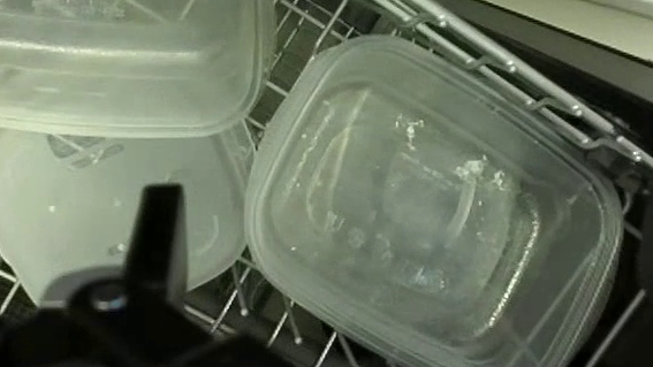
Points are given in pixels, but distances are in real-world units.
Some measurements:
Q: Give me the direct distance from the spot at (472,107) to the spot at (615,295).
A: 14 cm.
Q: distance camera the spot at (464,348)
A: 51 cm.
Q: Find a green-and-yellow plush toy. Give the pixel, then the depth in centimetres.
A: This image doesn't seem to have a green-and-yellow plush toy in it.
